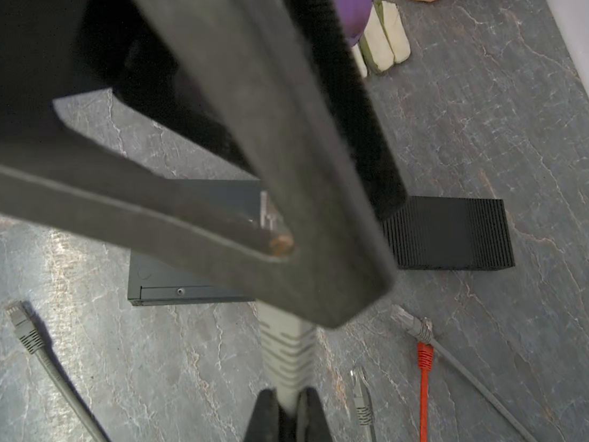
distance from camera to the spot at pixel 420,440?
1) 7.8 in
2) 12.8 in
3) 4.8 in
2)
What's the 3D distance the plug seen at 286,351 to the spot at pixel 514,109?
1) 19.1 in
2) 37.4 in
1)
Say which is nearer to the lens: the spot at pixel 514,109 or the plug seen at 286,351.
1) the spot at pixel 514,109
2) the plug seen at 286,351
2)
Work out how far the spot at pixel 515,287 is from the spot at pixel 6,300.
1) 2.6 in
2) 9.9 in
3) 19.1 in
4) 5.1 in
3)
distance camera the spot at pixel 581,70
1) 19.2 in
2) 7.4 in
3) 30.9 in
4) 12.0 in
1)
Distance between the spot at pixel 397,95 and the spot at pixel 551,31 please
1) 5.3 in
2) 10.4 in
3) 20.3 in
2)
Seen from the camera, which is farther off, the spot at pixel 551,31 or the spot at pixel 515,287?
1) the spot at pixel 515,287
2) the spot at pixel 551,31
2)
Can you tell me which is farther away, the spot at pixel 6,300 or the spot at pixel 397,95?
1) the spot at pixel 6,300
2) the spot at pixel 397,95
2)
